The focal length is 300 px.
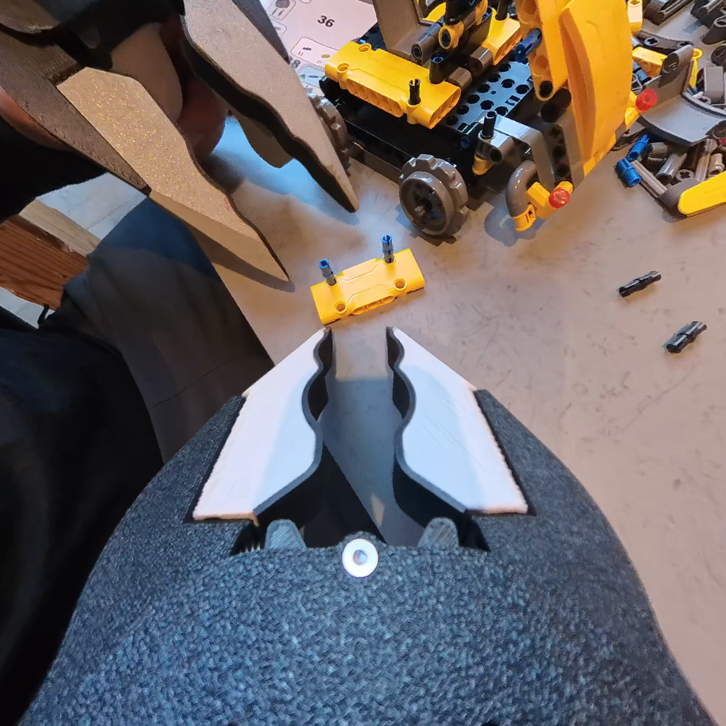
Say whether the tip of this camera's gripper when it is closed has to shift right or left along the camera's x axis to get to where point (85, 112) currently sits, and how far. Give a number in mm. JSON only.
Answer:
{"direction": "left", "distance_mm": 103}

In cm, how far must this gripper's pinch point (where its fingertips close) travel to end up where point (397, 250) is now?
5.5

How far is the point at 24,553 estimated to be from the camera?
0.15m

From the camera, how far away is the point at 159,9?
0.12 metres

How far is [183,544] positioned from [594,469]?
145 millimetres

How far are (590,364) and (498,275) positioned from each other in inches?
2.31

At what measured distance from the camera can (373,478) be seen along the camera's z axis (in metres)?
0.14

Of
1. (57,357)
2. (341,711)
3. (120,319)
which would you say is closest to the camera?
(341,711)

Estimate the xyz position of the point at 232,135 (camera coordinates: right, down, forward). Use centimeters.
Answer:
(-9.3, -16.3, 21.8)

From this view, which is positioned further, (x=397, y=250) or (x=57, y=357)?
(x=57, y=357)

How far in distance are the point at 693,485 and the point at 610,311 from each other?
0.248 ft

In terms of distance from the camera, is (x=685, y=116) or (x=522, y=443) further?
(x=685, y=116)

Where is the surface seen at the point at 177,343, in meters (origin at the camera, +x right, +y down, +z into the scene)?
(-0.164, -0.017, 0.269)

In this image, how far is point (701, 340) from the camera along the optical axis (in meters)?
0.13

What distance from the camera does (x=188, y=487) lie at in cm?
6.7

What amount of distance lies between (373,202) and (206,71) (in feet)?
0.31

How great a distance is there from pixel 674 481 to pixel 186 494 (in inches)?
6.63

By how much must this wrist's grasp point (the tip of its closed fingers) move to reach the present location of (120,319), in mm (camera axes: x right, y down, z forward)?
(-225, -27, 130)

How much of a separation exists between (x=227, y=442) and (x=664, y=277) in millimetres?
194

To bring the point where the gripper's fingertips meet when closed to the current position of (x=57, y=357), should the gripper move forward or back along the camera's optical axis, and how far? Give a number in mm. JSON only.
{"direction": "forward", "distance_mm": 74}

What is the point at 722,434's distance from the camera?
0.393ft

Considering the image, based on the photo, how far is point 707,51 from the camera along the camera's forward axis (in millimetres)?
171

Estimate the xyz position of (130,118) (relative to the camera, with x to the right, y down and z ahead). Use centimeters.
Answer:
(-9.0, -9.4, 11.8)

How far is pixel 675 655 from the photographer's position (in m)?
0.10

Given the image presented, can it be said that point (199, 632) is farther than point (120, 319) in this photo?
No

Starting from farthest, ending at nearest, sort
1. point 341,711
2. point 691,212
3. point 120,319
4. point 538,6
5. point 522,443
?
1. point 120,319
2. point 691,212
3. point 538,6
4. point 522,443
5. point 341,711

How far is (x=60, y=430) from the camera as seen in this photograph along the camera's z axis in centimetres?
18.4
